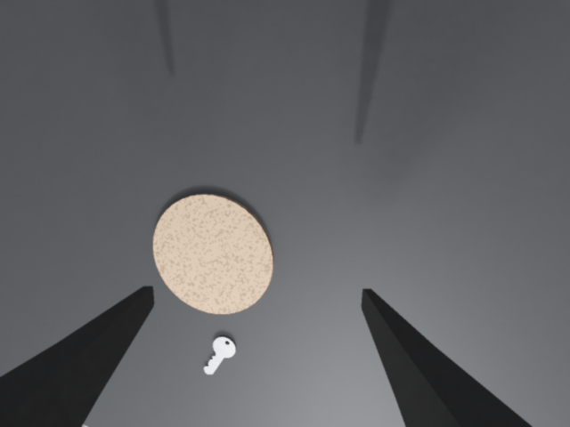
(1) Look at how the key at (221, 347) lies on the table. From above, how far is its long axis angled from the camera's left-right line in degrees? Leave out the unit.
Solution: 50
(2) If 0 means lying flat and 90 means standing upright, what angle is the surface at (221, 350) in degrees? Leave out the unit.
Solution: 1
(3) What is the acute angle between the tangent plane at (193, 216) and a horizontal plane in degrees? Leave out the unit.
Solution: 0
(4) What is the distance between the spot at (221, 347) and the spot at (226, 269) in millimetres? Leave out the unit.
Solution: 69
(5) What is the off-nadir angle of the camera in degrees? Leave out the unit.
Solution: 20
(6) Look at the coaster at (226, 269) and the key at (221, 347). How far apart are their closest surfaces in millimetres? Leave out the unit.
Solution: 21
